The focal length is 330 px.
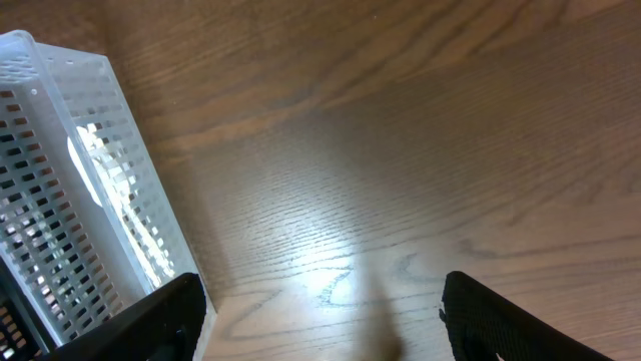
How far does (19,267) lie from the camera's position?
294 millimetres

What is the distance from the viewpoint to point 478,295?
76 millimetres

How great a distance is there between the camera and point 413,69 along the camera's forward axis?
0.30 meters

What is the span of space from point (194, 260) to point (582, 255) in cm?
43.0

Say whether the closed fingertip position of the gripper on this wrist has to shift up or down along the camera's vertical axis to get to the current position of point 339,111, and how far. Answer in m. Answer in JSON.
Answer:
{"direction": "up", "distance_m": 0.100}

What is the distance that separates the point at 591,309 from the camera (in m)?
0.36

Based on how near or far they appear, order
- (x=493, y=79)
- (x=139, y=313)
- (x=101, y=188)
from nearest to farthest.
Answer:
(x=139, y=313) < (x=101, y=188) < (x=493, y=79)

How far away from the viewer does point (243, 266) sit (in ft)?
1.24

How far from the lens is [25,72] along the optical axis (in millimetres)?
298

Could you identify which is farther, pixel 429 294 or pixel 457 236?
pixel 429 294

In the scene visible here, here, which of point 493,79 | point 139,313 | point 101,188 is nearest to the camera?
point 139,313

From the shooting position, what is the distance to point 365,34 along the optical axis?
293 mm

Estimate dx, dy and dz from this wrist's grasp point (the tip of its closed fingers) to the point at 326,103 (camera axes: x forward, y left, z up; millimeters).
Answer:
(219, -8, 107)

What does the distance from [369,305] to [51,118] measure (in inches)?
15.75

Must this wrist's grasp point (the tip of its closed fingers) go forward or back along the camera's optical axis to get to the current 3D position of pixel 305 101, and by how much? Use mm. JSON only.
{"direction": "forward", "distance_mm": 220}

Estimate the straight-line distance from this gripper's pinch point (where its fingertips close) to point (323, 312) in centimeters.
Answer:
32.2

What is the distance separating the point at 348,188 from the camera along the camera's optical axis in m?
0.34

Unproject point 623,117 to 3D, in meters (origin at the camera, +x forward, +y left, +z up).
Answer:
(0.299, -0.284, 0.057)

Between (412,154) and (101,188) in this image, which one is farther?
(412,154)

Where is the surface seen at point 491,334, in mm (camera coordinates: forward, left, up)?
(70, -38, -34)

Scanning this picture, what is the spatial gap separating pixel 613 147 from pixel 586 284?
154mm

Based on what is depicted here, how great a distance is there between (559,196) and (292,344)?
0.35m

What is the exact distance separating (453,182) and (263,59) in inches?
8.74

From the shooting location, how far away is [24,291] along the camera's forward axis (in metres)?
0.30

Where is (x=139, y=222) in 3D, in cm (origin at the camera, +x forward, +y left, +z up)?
(30.7, 16.9, -4.1)

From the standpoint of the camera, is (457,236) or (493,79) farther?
(457,236)

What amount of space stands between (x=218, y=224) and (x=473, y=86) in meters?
0.29
